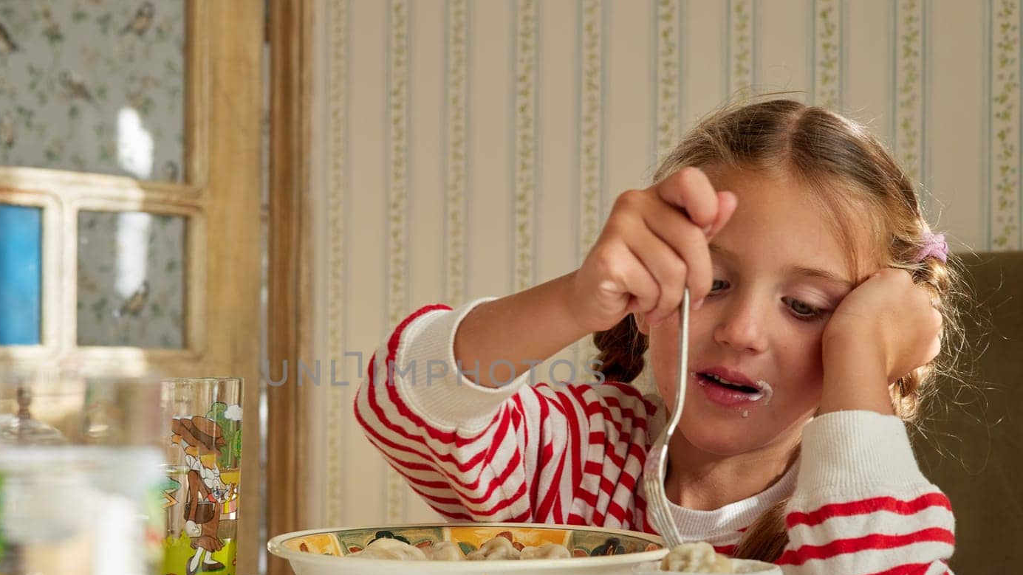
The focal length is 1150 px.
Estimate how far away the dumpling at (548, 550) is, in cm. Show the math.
Endpoints: (520, 553), (570, 552)
Real size: about 2.9 cm
Apparent size = sqrt((570 - 520)^2 + (553 - 552)^2) = 50 px
Distance = focal length * real size / apparent size = 1150 * 2.9 / 50 = 66.7 cm
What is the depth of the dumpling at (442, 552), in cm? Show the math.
Endpoints: (424, 551), (462, 551)
Real size: about 2.2 cm
Apparent size = 462 - 424 = 38 px
Distance = focal length * real size / apparent size = 1150 * 2.2 / 38 = 66.6 cm
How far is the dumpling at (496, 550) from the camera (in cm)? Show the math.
Endpoints: (466, 555), (520, 554)
Real size: about 3.0 cm
Apparent size = sqrt((520 - 466)^2 + (555 - 554)^2) = 54 px
Distance = focal length * real size / apparent size = 1150 * 3.0 / 54 = 63.9 cm
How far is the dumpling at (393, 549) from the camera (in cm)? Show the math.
Endpoints: (349, 555), (427, 559)
Real size: about 4.3 cm
Apparent size = sqrt((427 - 349)^2 + (559 - 555)^2) = 78 px
Distance = focal length * real size / apparent size = 1150 * 4.3 / 78 = 63.4 cm
